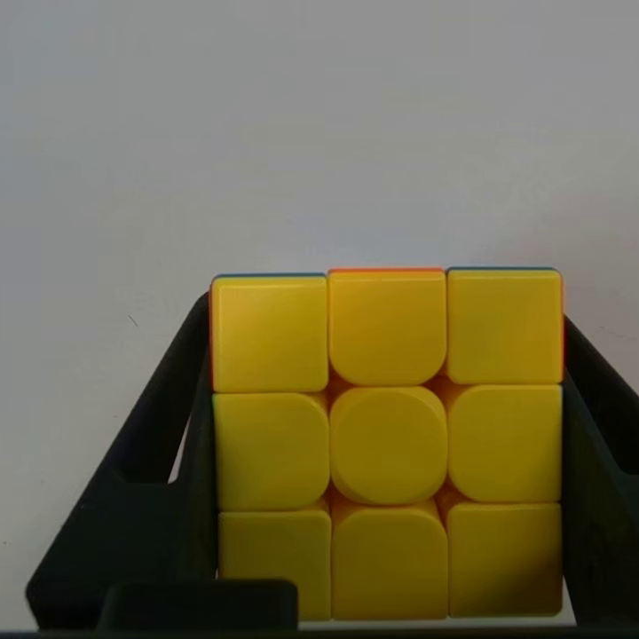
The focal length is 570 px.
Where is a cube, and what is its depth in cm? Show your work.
Position in the image: (267, 307)
Endpoints: (210, 333), (326, 333)
Size in pixels = 326 - 210 = 116 px
True size ≈ 2.0 cm
Distance from the camera = focal length * true size / size in pixels = 570 * 2.0 / 116 = 9.8 cm
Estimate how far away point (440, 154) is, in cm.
15.4
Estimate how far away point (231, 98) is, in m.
0.162
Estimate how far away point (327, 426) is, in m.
0.096
